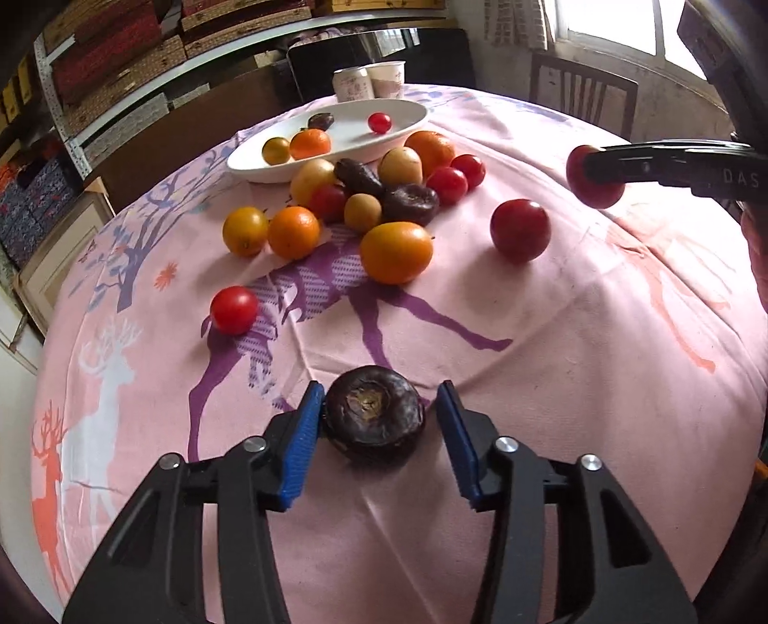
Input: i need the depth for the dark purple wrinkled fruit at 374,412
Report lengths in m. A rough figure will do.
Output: About 0.11 m
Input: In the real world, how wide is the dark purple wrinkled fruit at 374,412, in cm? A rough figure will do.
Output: About 4 cm
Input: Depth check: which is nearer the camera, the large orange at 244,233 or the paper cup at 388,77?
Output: The large orange
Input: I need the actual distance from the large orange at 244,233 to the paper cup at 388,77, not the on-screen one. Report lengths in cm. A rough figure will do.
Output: About 42 cm
